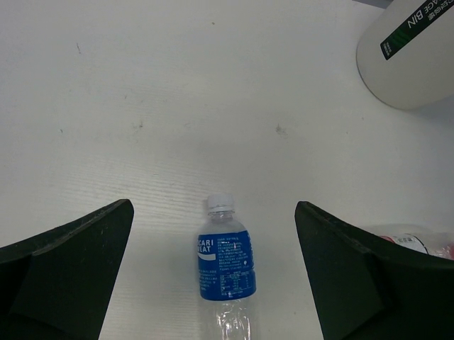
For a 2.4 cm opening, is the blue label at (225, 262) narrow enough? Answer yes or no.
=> No
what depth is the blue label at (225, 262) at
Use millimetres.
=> It's roughly 287 mm from the lens.
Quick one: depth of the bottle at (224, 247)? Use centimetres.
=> It's about 29.0 cm away.
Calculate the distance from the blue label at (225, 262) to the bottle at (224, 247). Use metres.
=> approx 0.015 m
